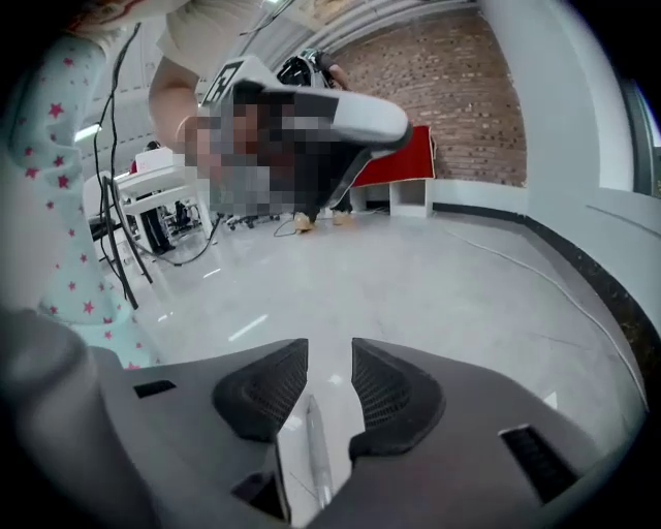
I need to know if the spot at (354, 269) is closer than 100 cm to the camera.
yes
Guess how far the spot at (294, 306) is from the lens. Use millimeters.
353 mm
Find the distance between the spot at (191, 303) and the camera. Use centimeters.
39.4 cm
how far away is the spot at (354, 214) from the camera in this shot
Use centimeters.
148.6 cm
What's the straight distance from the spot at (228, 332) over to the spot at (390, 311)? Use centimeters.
35.1 cm
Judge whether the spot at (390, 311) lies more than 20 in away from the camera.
no
